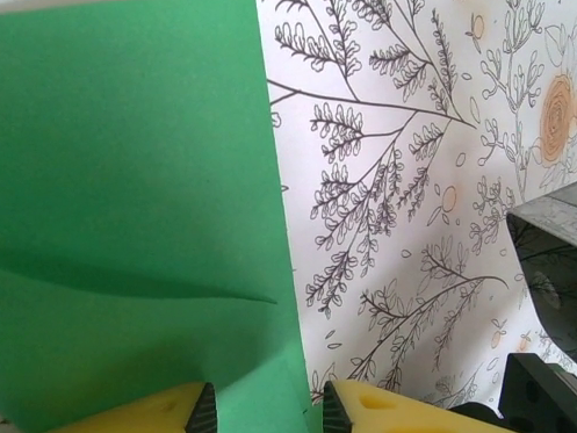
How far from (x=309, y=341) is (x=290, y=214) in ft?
0.11

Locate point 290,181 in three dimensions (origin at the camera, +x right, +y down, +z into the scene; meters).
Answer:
(0.000, -0.008, 0.101)

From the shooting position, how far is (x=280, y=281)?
10.3 cm

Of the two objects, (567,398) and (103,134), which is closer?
(103,134)

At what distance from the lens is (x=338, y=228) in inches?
4.55

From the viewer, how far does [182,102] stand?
0.257 feet

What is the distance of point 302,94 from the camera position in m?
0.10

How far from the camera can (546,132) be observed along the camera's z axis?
206mm

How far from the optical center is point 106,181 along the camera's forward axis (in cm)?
7.1

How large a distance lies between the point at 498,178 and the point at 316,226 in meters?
0.10

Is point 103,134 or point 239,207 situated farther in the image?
point 239,207

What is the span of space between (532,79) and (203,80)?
15.6cm

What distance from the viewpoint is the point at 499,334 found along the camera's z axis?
209 mm

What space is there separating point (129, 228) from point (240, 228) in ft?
0.08

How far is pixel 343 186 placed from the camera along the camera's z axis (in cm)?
11.4

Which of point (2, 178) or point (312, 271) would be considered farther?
point (312, 271)

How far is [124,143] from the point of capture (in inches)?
2.84

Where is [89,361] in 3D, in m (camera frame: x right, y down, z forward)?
(-0.034, 0.025, 0.073)

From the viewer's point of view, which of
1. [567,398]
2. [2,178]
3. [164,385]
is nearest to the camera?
[2,178]

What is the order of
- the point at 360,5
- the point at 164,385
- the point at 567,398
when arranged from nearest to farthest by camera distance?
the point at 164,385 → the point at 360,5 → the point at 567,398

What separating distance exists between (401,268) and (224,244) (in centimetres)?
6.9

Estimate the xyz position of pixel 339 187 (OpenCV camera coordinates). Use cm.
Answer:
(1.2, -0.7, 11.3)

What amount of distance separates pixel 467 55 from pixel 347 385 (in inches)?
4.43
